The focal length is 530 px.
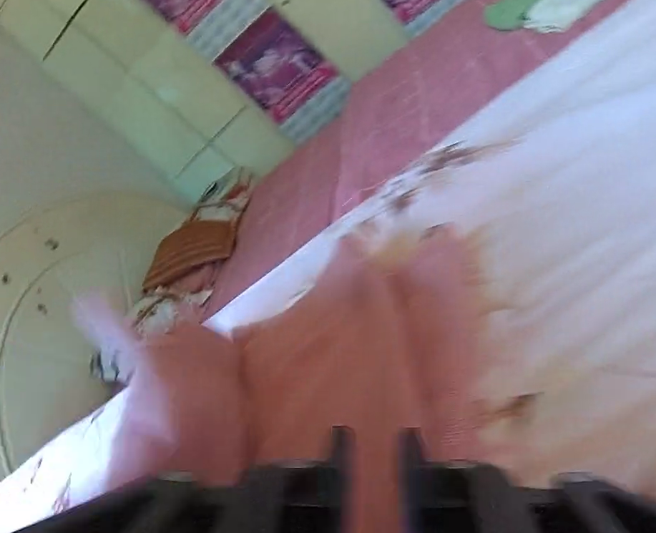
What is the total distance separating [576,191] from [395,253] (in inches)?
4.40

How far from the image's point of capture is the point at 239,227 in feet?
5.986

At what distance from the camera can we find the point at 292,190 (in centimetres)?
163.6

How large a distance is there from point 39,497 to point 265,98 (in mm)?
1989

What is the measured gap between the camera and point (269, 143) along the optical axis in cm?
238.4

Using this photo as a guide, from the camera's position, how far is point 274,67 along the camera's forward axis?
220.4 centimetres

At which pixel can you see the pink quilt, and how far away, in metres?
(375, 131), 1.294 metres

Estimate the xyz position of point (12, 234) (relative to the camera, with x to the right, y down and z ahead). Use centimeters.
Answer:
(-105.1, -12.6, 155.0)

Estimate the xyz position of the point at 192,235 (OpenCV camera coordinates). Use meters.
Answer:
(-0.461, -0.110, 1.771)

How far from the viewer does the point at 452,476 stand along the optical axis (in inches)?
3.60

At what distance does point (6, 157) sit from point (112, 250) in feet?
1.902

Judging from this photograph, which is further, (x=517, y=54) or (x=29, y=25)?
(x=29, y=25)

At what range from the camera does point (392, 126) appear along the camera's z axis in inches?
48.46

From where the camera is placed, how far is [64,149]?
6.580 ft

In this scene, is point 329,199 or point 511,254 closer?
point 511,254

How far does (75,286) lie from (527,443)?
68.34 inches

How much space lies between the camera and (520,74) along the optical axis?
91.8 centimetres

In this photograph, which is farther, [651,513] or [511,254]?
[511,254]
